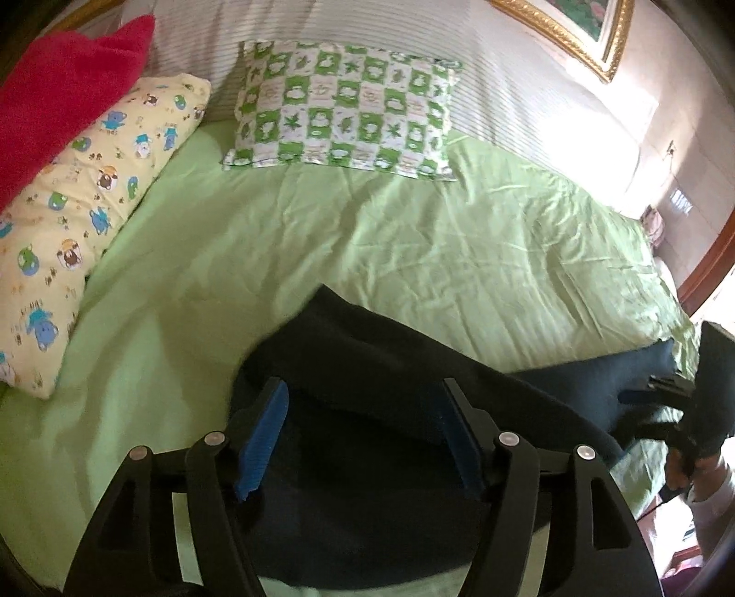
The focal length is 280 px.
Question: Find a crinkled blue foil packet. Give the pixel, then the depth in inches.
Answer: not in view

Question: Between point [265, 81] and point [353, 154], what's the distance (inches)?
Answer: 7.0 inches

Question: Figure out whether point [449, 529] or the green sheet at pixel [414, 239] is nearer the camera.
Answer: point [449, 529]

Question: Is the green-checked pillow more remote from the camera than point [355, 410]? (Y/N)
Answer: Y

Question: Which object, point [121, 302] or point [489, 244], has more distance to the camera?
Answer: point [489, 244]

